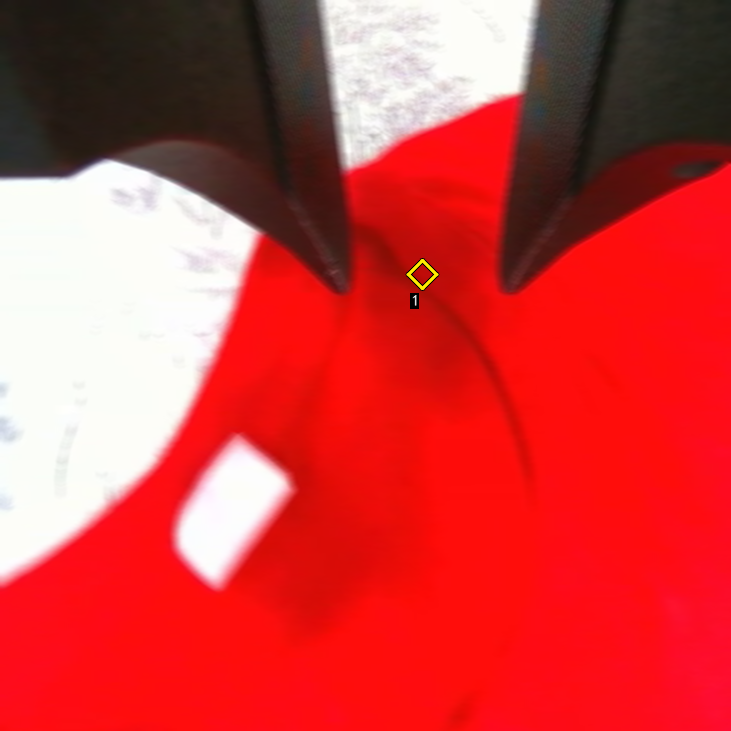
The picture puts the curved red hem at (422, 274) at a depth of 0.169 meters.
